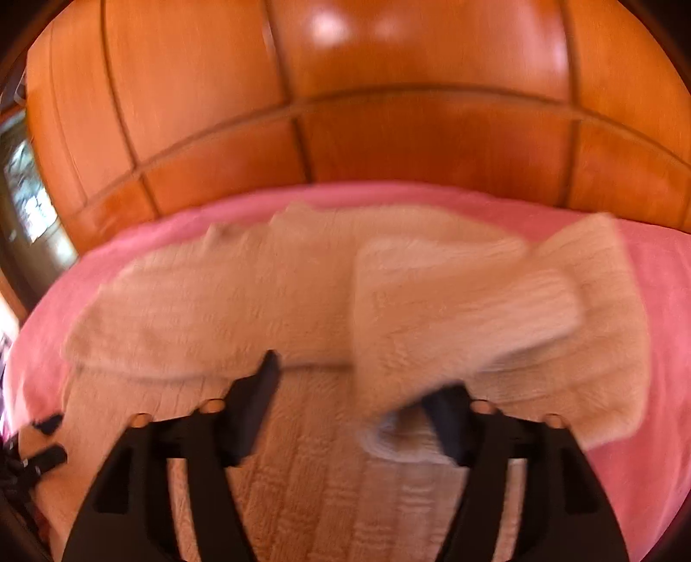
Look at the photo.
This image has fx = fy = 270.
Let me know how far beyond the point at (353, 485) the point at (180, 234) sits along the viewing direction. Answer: About 10.4 inches
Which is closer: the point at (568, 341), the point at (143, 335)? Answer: The point at (568, 341)
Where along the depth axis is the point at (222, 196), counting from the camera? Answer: About 16.2 inches
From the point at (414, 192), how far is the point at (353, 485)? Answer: About 12.2 inches
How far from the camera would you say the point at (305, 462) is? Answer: About 4.1 inches
